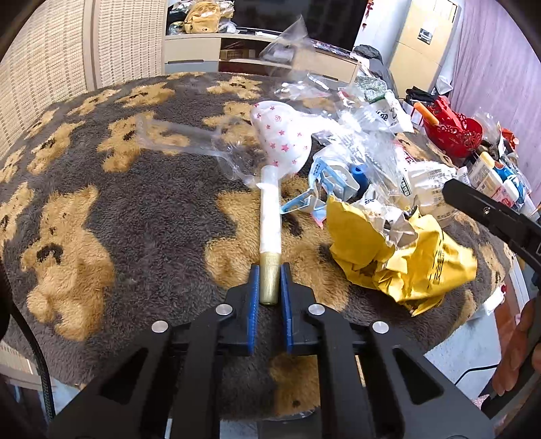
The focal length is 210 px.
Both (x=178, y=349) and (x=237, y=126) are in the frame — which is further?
(x=237, y=126)

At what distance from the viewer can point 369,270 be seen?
11.7cm

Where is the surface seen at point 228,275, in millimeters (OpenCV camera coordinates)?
(-25, 34, 119)

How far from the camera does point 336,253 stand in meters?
0.127

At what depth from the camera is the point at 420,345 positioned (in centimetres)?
10.5

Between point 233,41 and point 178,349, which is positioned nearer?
point 178,349

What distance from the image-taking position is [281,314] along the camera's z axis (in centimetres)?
11.0

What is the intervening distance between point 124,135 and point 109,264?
165mm

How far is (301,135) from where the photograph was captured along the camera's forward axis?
0.146 meters

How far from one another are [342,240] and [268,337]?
2.79 inches

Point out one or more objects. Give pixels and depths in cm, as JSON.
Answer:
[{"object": "crumpled yellow bag", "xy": [405, 259], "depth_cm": 10.0}, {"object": "gold cap", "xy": [270, 278], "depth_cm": 11.6}, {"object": "bear-patterned blanket", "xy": [101, 202], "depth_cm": 12.8}, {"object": "star-printed white wrapper", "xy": [283, 134], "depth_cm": 14.4}]

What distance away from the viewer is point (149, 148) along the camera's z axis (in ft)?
0.581

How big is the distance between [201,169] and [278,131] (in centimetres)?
7.4

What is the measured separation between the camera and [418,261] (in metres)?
0.096

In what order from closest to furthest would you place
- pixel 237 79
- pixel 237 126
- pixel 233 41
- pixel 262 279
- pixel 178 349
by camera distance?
pixel 178 349 → pixel 262 279 → pixel 237 126 → pixel 237 79 → pixel 233 41

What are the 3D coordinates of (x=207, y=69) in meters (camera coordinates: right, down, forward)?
(-0.424, -1.003, 1.096)

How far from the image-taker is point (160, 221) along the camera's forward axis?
0.131m

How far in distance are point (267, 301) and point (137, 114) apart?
0.284 m
